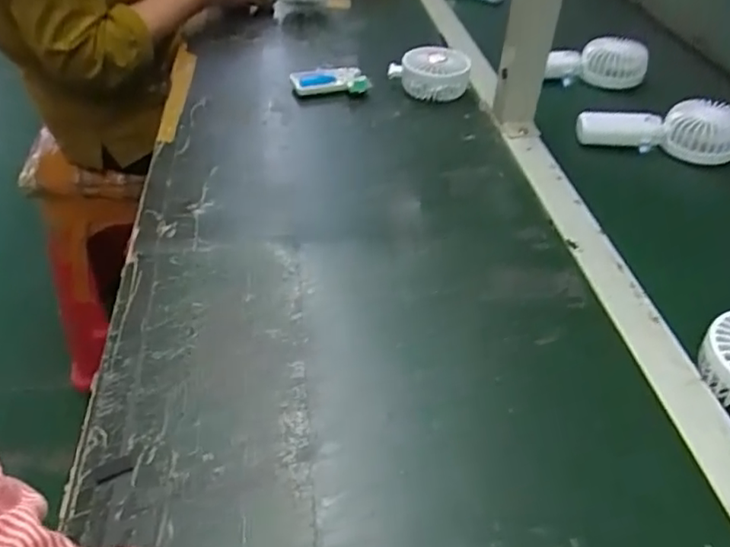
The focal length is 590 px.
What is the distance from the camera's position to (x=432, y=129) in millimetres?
727

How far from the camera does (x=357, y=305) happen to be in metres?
0.478

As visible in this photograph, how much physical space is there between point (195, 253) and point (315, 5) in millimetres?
662

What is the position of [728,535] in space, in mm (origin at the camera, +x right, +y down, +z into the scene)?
(216, 156, 350)

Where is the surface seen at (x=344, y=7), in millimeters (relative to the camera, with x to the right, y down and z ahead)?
(-37, -475, 1061)

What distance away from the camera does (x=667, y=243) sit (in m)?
0.716

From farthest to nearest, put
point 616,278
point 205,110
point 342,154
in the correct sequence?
point 205,110
point 342,154
point 616,278

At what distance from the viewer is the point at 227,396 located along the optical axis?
16.34 inches

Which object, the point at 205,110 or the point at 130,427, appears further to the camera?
the point at 205,110

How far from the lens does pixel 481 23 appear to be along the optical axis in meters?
1.195

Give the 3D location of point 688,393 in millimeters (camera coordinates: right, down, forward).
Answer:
(234, 87, 427)

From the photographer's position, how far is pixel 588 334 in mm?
464

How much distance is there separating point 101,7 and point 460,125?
1.615 feet

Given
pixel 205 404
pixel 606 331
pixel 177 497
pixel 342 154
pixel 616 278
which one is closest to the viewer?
pixel 177 497

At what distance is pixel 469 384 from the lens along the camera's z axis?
0.427 m

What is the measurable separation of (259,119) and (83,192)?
1.491ft

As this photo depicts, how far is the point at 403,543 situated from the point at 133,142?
0.765m

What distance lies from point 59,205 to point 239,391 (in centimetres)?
78.8

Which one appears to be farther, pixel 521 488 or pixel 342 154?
pixel 342 154

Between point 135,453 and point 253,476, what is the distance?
0.259ft

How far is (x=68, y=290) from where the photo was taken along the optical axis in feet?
3.852

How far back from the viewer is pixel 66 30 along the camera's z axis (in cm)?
79.3

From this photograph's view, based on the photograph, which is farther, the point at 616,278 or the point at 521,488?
the point at 616,278
